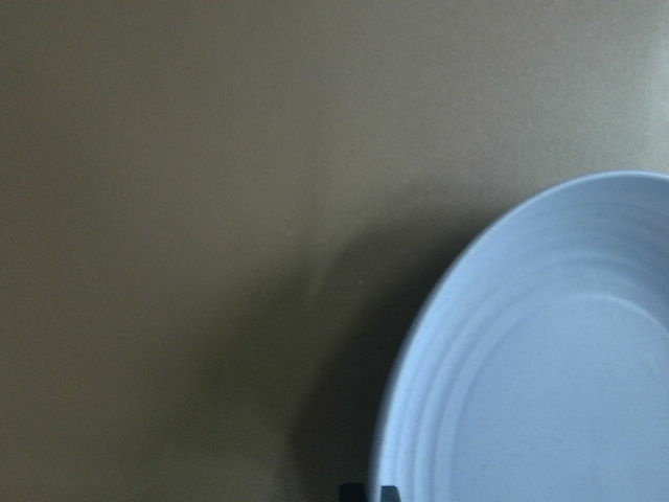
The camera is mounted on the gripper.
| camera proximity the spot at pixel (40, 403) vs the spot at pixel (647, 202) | The spot at pixel (40, 403) |
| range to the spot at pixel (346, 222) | 17.0 cm |
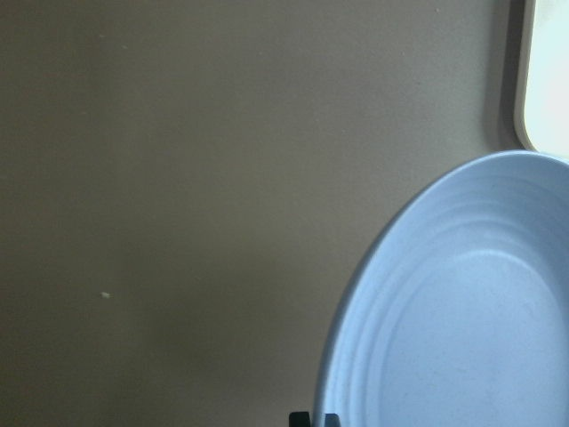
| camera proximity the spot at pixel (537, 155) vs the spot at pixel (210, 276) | The spot at pixel (537, 155) |
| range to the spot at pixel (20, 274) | 20.4 cm |
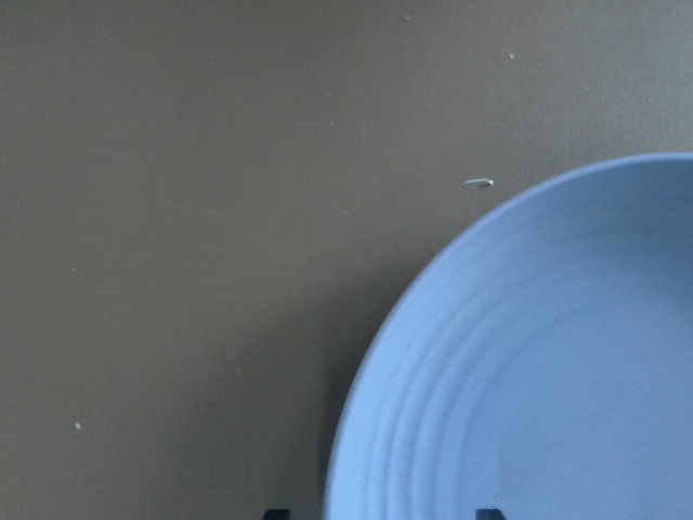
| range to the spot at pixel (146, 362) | 17.0 cm |
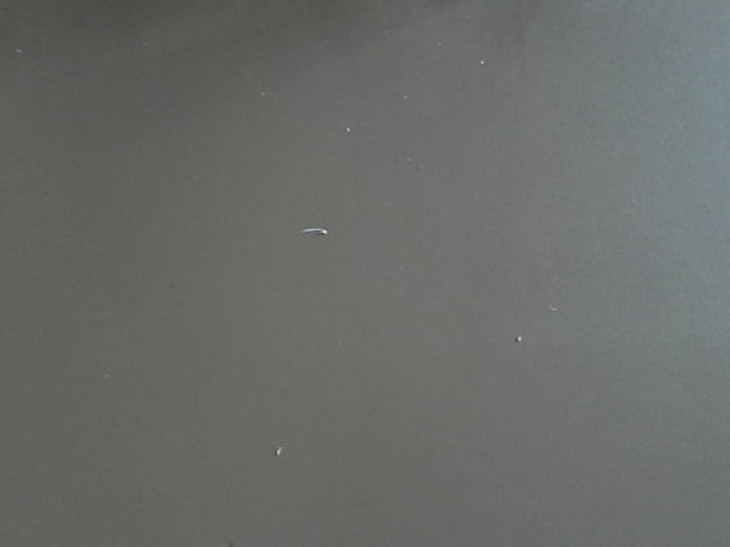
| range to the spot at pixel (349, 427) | 26.9 cm |
